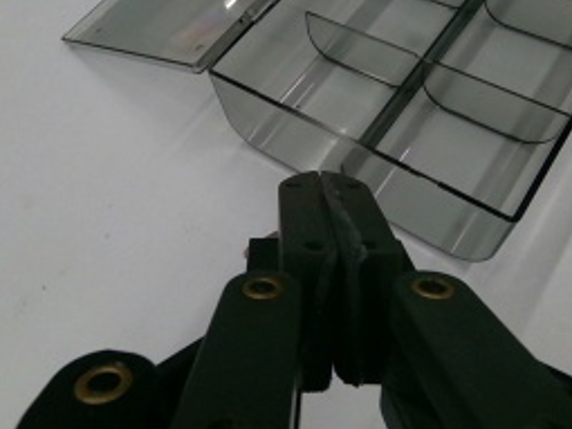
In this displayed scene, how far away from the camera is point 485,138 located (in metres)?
0.20

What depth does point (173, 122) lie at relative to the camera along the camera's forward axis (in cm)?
23.7

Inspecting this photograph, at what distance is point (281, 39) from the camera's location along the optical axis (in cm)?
24.3

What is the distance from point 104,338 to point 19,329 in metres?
0.04

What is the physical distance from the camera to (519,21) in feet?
0.75

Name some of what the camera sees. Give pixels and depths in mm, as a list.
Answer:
- box (438, 75): 210 mm

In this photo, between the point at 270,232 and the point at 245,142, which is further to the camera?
the point at 245,142

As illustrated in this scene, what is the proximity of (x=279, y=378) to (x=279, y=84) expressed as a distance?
194mm

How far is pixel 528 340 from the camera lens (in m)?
0.17

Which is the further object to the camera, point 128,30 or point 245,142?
point 128,30

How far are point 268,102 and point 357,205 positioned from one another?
0.09 m

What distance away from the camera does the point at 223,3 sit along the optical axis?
0.883ft

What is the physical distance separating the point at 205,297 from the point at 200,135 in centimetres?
8.0

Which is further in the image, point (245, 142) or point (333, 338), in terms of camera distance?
point (245, 142)

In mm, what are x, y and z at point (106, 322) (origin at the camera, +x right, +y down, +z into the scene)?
(-71, 43, 194)

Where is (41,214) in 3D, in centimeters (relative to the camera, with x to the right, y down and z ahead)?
(-11.2, 0.0, 22.3)

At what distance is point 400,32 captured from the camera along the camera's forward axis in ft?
0.77

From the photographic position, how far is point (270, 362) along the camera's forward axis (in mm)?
61
